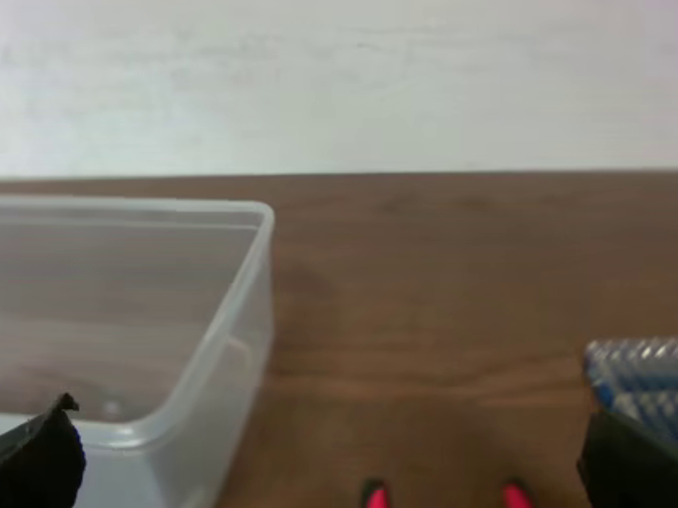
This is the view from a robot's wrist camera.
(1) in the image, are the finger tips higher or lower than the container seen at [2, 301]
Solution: Lower
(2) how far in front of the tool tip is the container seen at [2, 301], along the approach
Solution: 27.4 cm
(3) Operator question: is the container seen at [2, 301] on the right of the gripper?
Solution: No
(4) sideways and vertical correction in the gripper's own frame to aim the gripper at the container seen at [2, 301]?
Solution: Left 24.9 cm and down 12.1 cm
